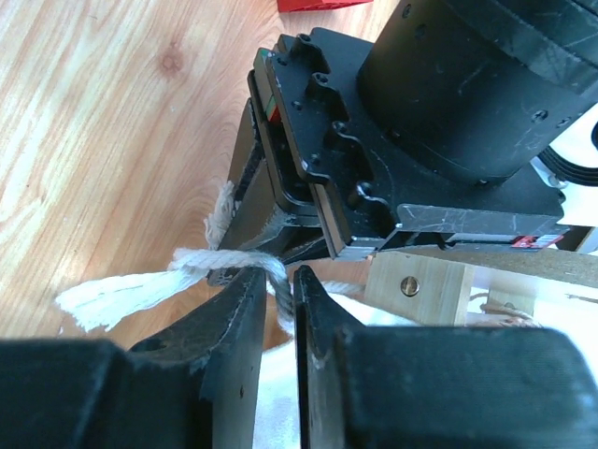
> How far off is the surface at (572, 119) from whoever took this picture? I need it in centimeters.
9.4 cm
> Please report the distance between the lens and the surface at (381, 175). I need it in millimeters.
96 mm
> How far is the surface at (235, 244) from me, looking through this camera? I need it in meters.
0.135 m
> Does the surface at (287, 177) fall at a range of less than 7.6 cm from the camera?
No
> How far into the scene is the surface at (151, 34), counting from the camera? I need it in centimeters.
17.5 cm
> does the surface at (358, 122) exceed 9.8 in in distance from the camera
No
